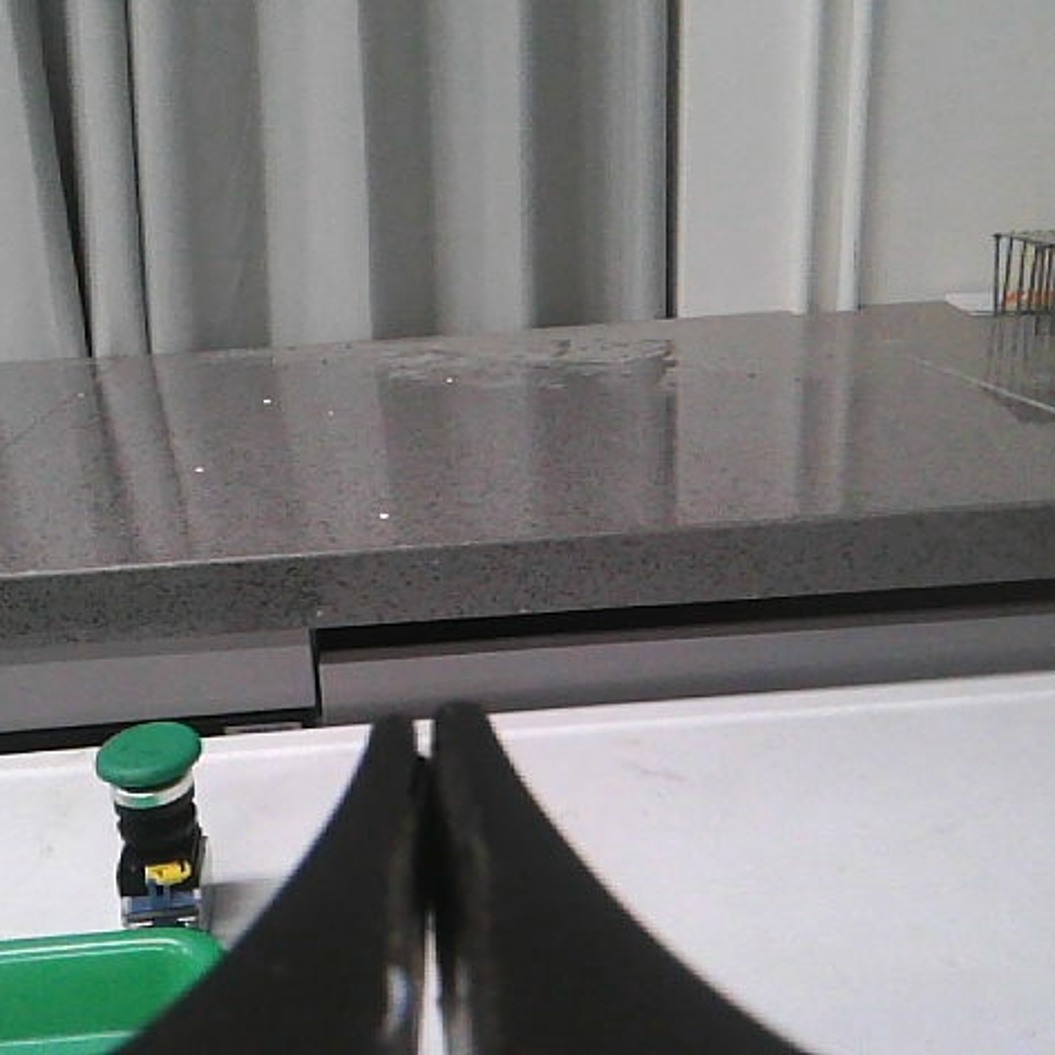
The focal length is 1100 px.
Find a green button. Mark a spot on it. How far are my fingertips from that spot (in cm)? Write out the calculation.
Where the fingertips would meet: pixel (446, 794), depth ≈ 11.7 cm
Green button: pixel (148, 754), depth ≈ 39.9 cm
Ahead = object depth - fingertip depth = 39.9 - 11.7 = 28.2 cm
Right of the fingertips ≈ -10.0 cm
Down from the fingertips ≈ 6.3 cm
Distance = sqrt(ahead^2 + right^2 + down^2) = sqrt(28.2^2 + (-10.0)^2 + 6.3^2) = 30.6 cm
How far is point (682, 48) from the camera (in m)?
1.042
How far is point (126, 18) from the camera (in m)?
1.028
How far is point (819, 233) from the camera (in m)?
1.090
